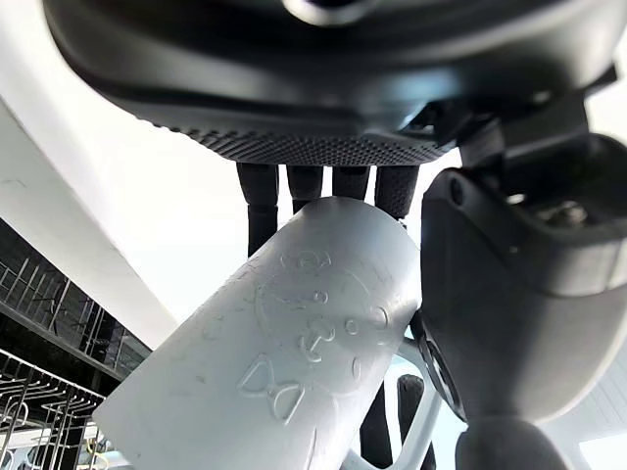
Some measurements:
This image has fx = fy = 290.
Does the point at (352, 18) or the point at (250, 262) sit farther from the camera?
The point at (250, 262)
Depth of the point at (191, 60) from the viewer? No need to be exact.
5 cm
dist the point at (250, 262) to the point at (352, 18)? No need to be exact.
7 cm
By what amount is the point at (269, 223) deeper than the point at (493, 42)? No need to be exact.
9 cm
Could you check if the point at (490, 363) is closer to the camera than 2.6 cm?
No
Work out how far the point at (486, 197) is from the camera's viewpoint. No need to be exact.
5 cm
